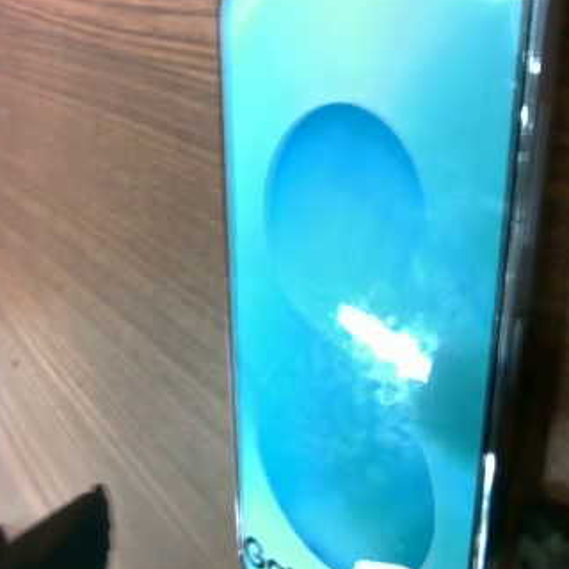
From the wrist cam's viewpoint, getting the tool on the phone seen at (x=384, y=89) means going up.
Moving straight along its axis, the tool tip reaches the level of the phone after 2.0 centimeters.
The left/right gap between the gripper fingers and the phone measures 1.0 centimeters right.
